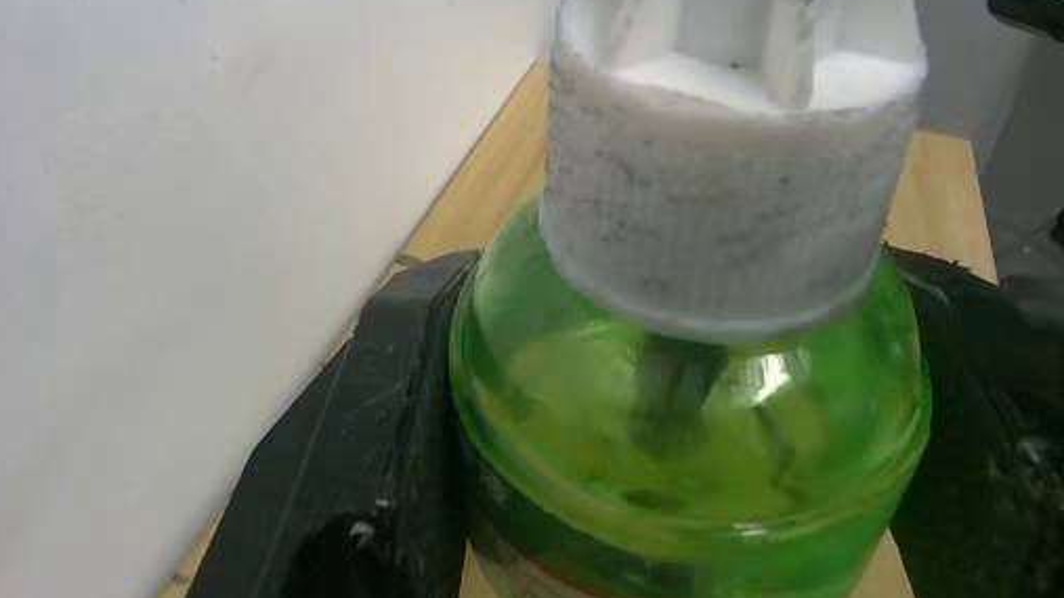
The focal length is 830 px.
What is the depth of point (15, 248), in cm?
21.3
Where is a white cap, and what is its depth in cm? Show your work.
Pixel: (741, 55)
Opposite edges: (564, 4), (918, 31)
Apparent size = √((918 - 564)² + (31 - 4)²) = 355 px
Actual size ≈ 2.4 cm
Depth = focal length × actual size / apparent size = 830 × 2.4 / 355 = 5.6 cm
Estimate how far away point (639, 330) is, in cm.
5.9
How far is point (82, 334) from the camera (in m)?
0.24
